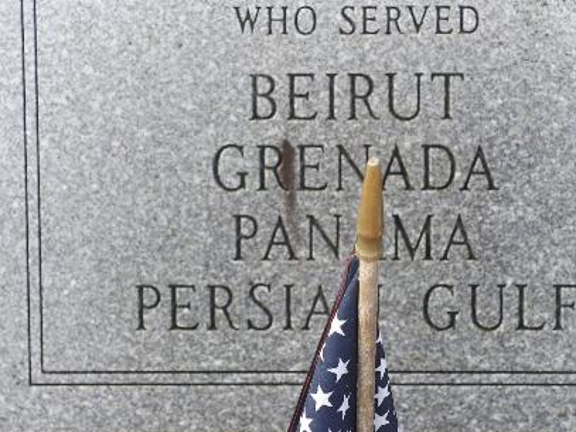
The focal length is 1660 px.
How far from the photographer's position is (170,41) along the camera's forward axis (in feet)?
9.22

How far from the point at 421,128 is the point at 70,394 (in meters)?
0.76

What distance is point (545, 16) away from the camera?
277 cm

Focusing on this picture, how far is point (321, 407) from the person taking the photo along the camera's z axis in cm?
220

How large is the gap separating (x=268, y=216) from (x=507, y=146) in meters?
0.43

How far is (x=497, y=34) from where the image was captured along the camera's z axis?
278cm

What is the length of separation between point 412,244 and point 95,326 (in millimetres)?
566

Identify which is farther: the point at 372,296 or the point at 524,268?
the point at 524,268

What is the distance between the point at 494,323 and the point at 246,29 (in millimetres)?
659

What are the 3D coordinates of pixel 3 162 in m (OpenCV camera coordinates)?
(-0.48, -0.09, 2.84)

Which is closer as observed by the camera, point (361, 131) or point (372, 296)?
point (372, 296)

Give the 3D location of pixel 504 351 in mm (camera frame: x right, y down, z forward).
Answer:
(373, 234, 2850)

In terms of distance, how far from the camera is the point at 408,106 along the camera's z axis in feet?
9.24

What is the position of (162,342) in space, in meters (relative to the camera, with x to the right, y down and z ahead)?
(-0.22, 0.22, 2.88)

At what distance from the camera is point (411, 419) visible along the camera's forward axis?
2865 millimetres

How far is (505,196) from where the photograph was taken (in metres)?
2.83

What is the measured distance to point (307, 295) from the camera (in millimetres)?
2874

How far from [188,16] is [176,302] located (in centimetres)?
49

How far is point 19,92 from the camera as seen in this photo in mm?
2820

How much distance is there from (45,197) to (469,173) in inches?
28.5
